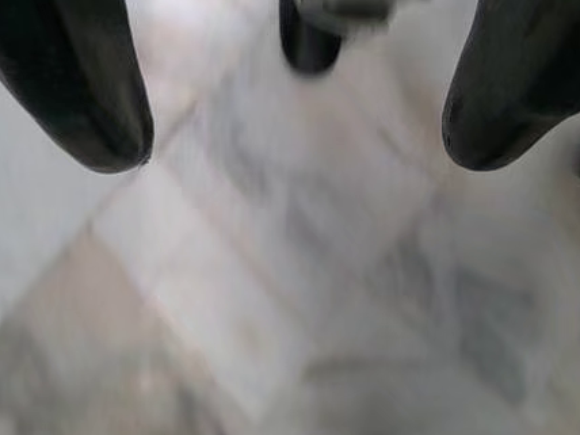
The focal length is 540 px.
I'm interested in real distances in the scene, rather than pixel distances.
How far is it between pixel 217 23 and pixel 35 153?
0.802 feet

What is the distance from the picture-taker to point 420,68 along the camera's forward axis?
60.5cm

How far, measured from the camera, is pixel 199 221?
602 mm

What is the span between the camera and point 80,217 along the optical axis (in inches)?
23.29

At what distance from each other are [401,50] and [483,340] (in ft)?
1.147

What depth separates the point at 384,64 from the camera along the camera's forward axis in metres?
0.601

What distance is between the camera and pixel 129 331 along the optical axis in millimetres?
606

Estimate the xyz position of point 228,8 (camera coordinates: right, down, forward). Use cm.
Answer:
(-6.8, -23.0, 58.2)

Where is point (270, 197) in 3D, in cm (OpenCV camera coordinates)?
(-2.3, -2.3, 60.5)

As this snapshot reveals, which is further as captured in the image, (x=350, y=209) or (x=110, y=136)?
(x=350, y=209)

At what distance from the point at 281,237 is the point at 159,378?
0.210 metres

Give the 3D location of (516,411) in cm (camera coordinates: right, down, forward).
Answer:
(27.2, 23.2, 65.1)

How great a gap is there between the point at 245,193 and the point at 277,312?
140 millimetres

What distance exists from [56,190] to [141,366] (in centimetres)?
21.8

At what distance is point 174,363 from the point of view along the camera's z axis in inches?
24.11

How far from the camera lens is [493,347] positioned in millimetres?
638

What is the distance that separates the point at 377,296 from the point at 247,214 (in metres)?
0.176

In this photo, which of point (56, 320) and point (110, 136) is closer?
point (110, 136)

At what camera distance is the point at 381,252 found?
24.33 inches

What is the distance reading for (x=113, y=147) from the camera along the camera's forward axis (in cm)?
8.5
